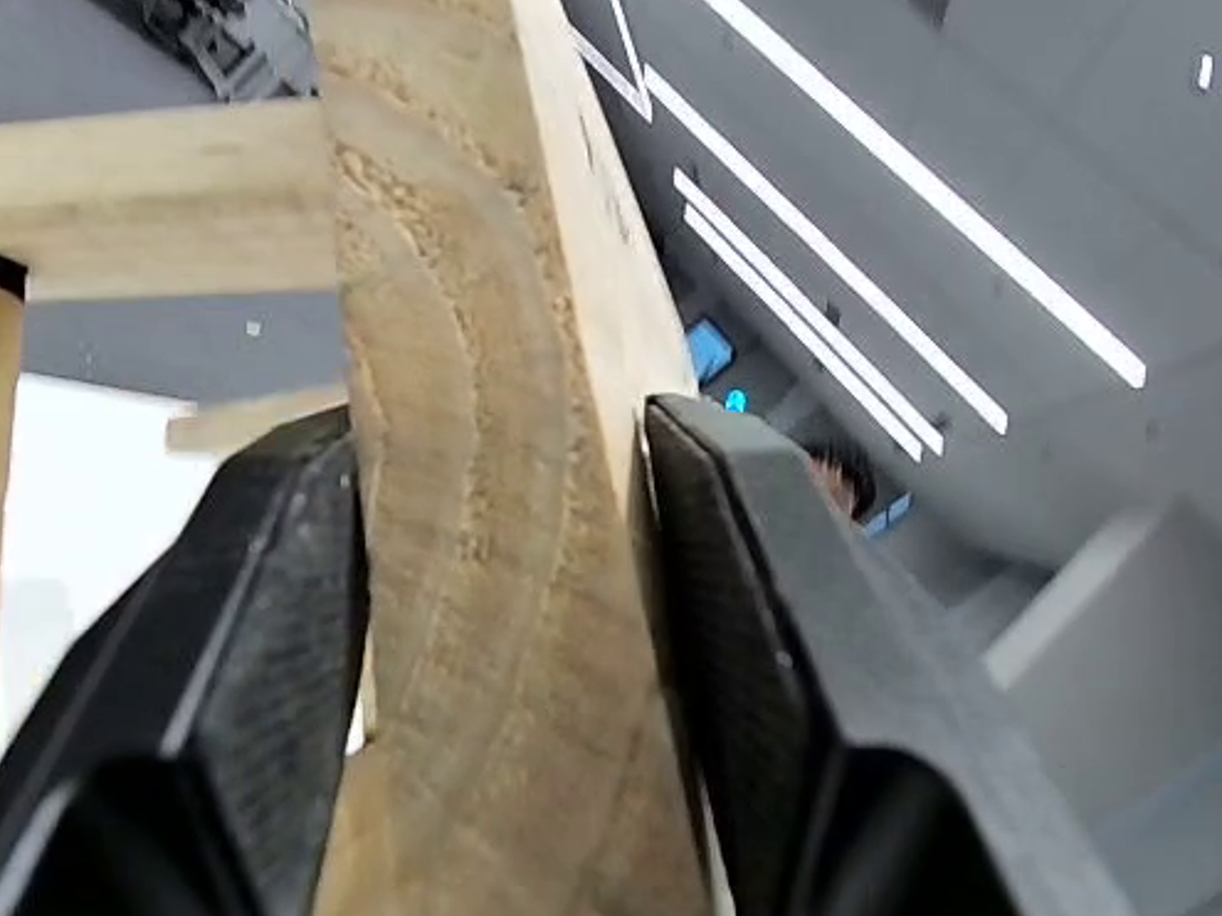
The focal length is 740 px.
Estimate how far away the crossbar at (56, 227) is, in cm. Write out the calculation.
Physical size ≈ 3.4 cm
Endpoints: (52, 122), (60, 299)
Size in pixels = √((60 − 52)² + (299 − 122)²) = 177 px
Distance from the camera = focal length × physical size ÷ size in pixels = 740 × 3.4 ÷ 177 = 14.2 cm
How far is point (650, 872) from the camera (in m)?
0.065
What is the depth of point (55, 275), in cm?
14.4
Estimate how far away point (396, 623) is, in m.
0.075
